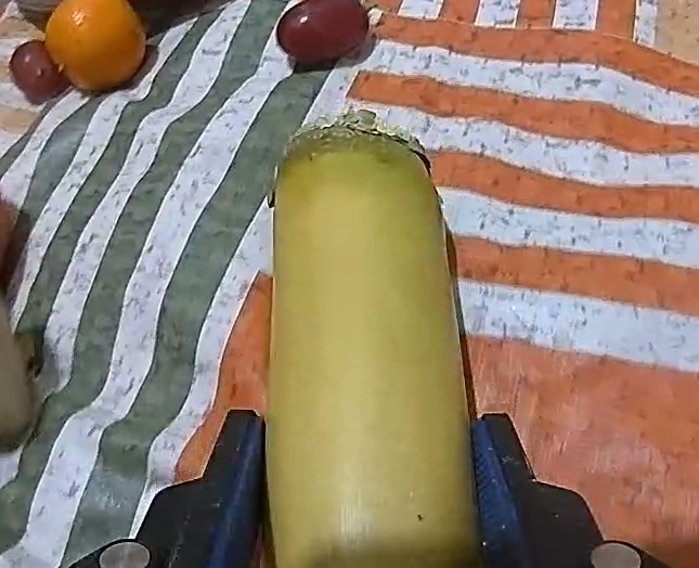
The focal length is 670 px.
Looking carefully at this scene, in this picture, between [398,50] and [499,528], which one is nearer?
[499,528]

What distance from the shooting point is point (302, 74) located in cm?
18.4

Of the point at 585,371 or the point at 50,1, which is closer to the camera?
the point at 585,371

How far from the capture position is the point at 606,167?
0.516 ft

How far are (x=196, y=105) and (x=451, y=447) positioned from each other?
12.6cm

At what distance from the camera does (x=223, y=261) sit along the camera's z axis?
5.96 inches

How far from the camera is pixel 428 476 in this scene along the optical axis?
101mm

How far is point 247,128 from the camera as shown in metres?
0.173

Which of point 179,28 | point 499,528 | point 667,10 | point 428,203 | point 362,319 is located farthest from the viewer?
point 179,28

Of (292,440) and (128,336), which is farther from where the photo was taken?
(128,336)

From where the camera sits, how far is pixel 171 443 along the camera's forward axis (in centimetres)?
13.3

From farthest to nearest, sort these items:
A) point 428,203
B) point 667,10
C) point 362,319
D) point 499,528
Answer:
1. point 667,10
2. point 428,203
3. point 362,319
4. point 499,528

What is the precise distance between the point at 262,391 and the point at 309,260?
3.0cm

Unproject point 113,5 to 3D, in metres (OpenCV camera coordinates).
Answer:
(-0.076, -0.089, 0.193)

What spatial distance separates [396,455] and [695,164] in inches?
4.34

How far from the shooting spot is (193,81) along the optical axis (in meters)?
0.195

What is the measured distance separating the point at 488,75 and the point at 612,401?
0.098 metres

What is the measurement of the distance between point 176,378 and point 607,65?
0.458 feet

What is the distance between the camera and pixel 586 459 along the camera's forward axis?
122 mm

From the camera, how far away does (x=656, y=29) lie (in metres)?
0.173

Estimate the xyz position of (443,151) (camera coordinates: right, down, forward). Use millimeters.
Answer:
(24, -34, 166)

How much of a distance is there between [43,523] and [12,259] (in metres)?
0.079

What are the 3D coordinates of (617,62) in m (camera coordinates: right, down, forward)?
(0.075, -0.062, 0.171)
